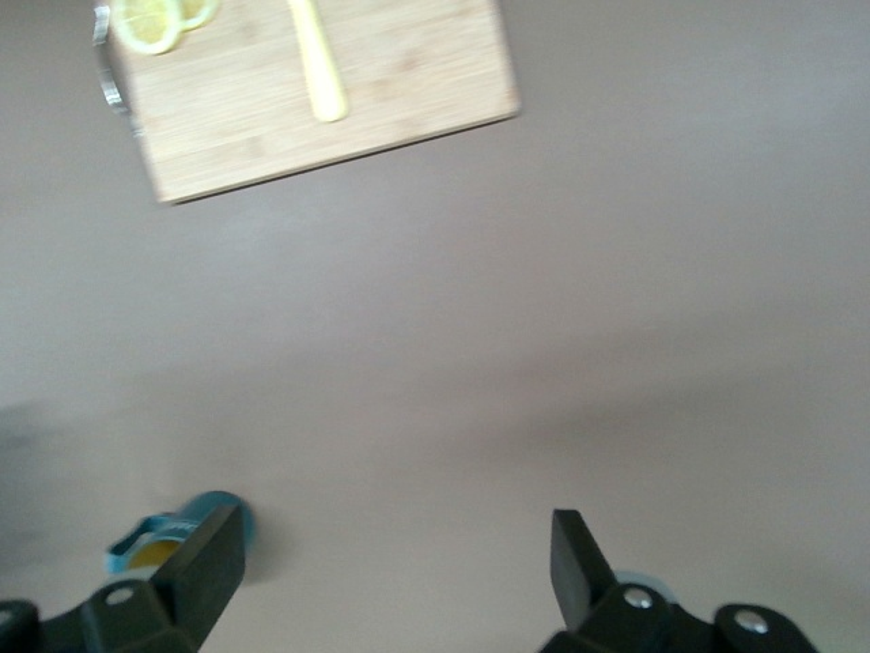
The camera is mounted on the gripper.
The cutting board @ column 258, row 120 on the left side of the tool?
1. No 2. Yes

2

How far does the hand have to reach forward to get level with the cutting board @ column 258, row 120?
1. 33.3 cm 2. 17.1 cm 3. 8.8 cm 4. 4.5 cm

1

Would a 59 cm advance of the TCP along its approach vector fall short of the cup @ column 169, row 532?
1. No 2. Yes

1

Need to align with the cup @ column 169, row 532: what's my horizontal and vertical correction?
1. 22.5 cm left / 15.5 cm up 2. 22.5 cm left / 15.5 cm down 3. 22.5 cm right / 15.5 cm down 4. 22.5 cm right / 15.5 cm up

2

Looking through the gripper camera, what's the vertical distance between the gripper's aim line and the cutting board @ column 258, row 120?
1. 20.9 cm down 2. 20.9 cm up

2

